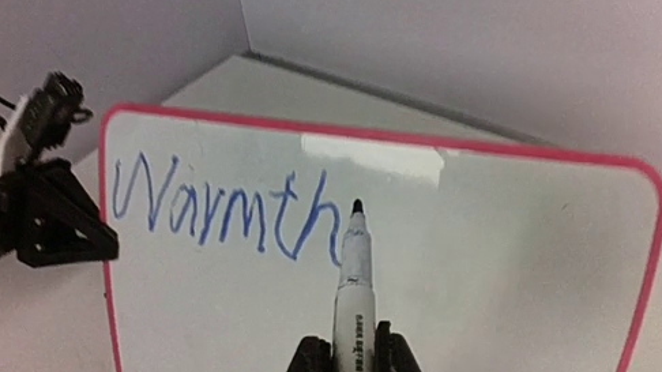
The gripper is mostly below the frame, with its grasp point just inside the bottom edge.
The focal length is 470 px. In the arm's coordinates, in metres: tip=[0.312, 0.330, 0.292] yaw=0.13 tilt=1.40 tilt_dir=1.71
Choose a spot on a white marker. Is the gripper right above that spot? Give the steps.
White marker: at (356, 296)
Spot straight below the gripper: (359, 354)
Error right in the picture ~ 0.000 m
Error up in the picture ~ 0.014 m
Picture right, in the arm's axes = (cos(yaw), sin(yaw)) = (cos(0.13), sin(0.13)) = (0.992, 0.130)
Picture up, in the arm's axes = (-sin(yaw), cos(yaw)) = (-0.130, 0.992)
Move = error right * picture right + error up * picture up = 0.000 * (0.992, 0.130) + 0.014 * (-0.130, 0.992) = (-0.002, 0.014) m
Goal = tip + move = (0.312, 0.330) + (-0.002, 0.014) = (0.310, 0.344) m
Distance to move = sqrt((-0.002)**2 + 0.014**2) = 0.014 m
Lined up (within 0.02 m)? 0.014 < 0.02, so yes
